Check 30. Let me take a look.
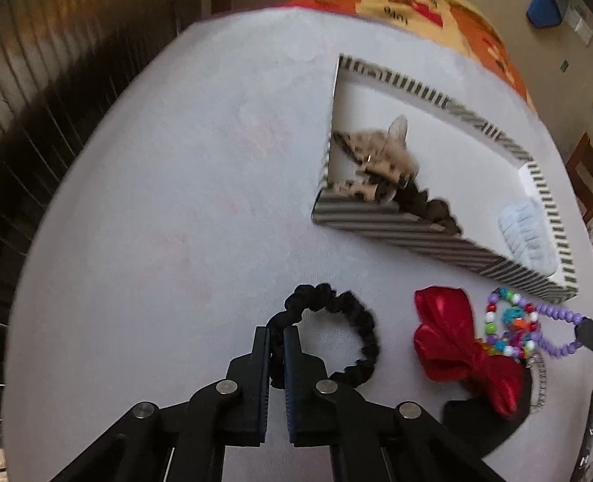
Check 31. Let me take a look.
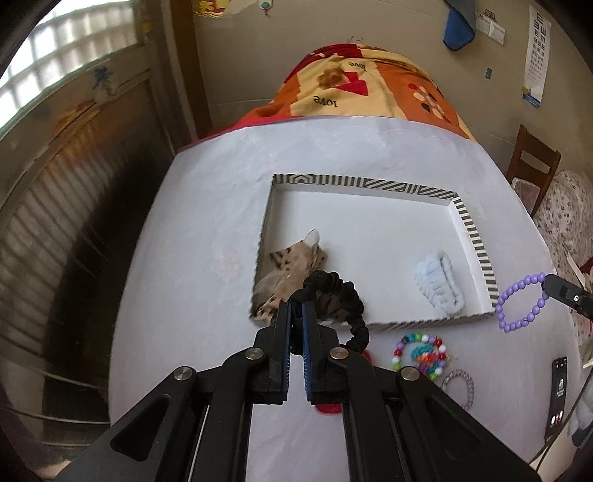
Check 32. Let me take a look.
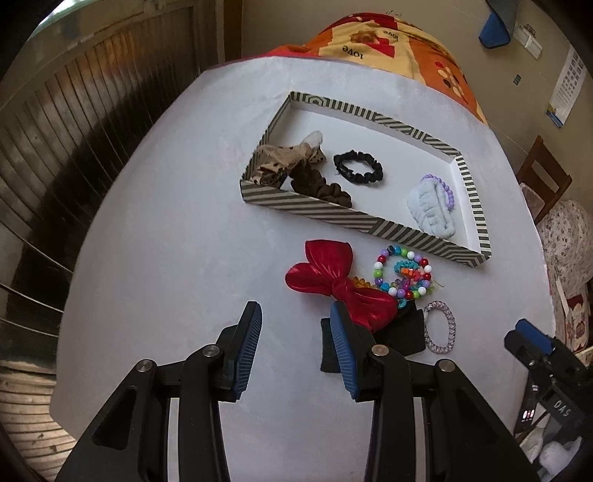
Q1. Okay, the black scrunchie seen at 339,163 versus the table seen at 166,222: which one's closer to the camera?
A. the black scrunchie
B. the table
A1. B

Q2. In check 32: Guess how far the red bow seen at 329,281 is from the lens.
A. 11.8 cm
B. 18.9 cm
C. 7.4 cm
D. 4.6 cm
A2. B

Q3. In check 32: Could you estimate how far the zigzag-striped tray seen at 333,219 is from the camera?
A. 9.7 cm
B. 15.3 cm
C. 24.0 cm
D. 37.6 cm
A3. C

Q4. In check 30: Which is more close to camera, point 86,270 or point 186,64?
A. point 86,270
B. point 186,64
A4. A

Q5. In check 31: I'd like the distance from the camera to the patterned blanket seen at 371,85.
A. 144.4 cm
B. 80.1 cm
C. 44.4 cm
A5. C

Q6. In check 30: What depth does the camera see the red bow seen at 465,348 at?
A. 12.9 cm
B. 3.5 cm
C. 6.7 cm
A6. A

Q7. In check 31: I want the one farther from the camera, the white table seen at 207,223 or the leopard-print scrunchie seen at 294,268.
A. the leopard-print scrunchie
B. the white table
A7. B

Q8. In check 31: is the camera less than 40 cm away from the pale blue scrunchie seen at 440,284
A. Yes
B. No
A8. A

